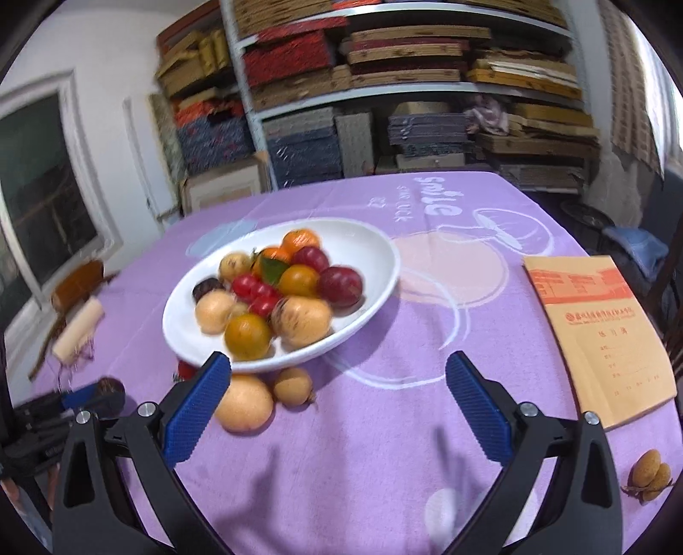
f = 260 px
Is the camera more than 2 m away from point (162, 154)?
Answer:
no
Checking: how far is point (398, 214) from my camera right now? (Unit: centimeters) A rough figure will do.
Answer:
roughly 43 cm
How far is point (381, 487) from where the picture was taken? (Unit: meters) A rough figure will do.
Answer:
roughly 0.12 m
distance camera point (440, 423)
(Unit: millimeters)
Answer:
roughly 148 mm
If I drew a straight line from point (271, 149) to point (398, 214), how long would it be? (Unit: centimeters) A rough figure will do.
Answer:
roughly 118 cm
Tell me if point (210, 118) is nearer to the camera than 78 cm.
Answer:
no
